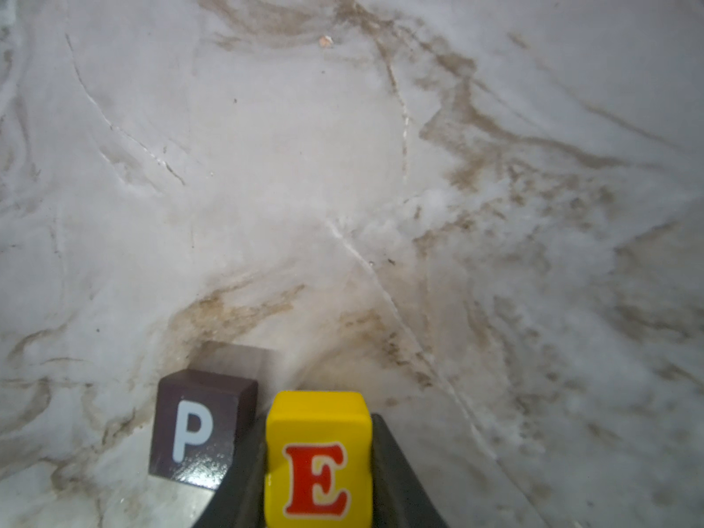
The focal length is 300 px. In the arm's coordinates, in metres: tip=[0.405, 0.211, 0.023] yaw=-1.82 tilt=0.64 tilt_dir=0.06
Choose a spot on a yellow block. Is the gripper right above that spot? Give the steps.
Yellow block: at (318, 481)
Where the gripper would land: (321, 431)
Offset right in the picture ≈ 0.003 m
Offset up in the picture ≈ -0.005 m
Picture right, in the arm's axes = (cos(yaw), sin(yaw)) = (cos(-1.82), sin(-1.82)) = (-0.247, -0.969)
Picture up, in the arm's axes = (-sin(yaw), cos(yaw)) = (0.969, -0.247)
Move = offset right × picture right + offset up × picture up = 0.003 × (-0.247, -0.969) + (-0.005) × (0.969, -0.247) = (-0.006, -0.002) m
New position = tip + move = (0.405, 0.211) + (-0.006, -0.002) = (0.399, 0.209) m
Length of the move = √((-0.006)² + (-0.002)²) = 0.006 m
Lined up (within 0.02 m)? 0.006 < 0.02, so yes
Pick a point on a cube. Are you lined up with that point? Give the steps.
Cube: at (207, 404)
Where the gripper would land: (321, 431)
Offset right in the picture ≈ -0.034 m
Offset up in the picture ≈ 0.009 m
Picture right, in the arm's axes = (cos(yaw), sin(yaw)) = (cos(-1.82), sin(-1.82)) = (-0.247, -0.969)
Picture up, in the arm's axes = (-sin(yaw), cos(yaw)) = (0.969, -0.247)
Move = offset right × picture right + offset up × picture up = -0.034 × (-0.247, -0.969) + 0.009 × (0.969, -0.247) = (0.017, 0.031) m
New position = tip + move = (0.405, 0.211) + (0.017, 0.031) = (0.422, 0.242) m
Length of the move = √(0.017² + 0.031²) = 0.035 m
Lined up (within 0.02 m)? 0.035 ≥ 0.02, so no
